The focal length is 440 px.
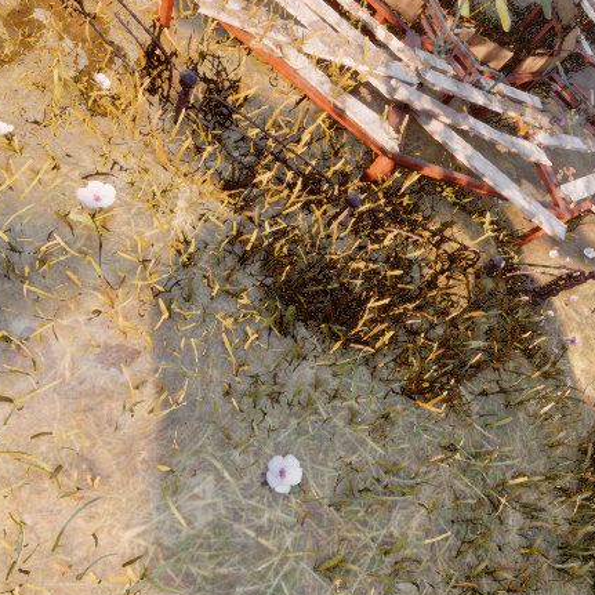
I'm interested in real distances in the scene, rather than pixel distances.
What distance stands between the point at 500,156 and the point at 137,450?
8.17 metres

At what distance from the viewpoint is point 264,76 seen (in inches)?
220

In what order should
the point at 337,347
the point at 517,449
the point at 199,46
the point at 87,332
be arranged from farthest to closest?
the point at 199,46
the point at 517,449
the point at 337,347
the point at 87,332

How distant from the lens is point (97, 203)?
3563 millimetres

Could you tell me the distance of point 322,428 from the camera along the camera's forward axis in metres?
3.74

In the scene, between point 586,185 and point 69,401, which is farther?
point 586,185

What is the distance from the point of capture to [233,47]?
5614 mm

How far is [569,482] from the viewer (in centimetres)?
449

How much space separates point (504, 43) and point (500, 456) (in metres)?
9.00

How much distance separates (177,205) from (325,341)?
6.28 feet

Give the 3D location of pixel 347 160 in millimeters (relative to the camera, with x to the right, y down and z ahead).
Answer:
(656, -1767, 5575)

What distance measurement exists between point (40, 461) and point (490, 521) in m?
3.67

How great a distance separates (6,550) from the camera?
115 inches

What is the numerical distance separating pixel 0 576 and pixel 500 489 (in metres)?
3.94

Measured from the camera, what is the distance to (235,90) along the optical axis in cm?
515

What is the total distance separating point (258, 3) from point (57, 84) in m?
3.37

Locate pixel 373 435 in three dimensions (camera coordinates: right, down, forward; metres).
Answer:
(0.68, 1.20, 3.87)

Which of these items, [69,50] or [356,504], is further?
[69,50]

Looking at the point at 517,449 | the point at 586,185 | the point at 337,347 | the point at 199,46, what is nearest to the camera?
the point at 337,347

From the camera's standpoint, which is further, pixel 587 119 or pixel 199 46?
pixel 587 119

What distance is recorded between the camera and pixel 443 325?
4884mm

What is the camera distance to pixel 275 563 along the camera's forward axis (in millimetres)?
3233

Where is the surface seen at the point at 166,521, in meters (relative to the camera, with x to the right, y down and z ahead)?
(-0.88, 1.53, 3.20)
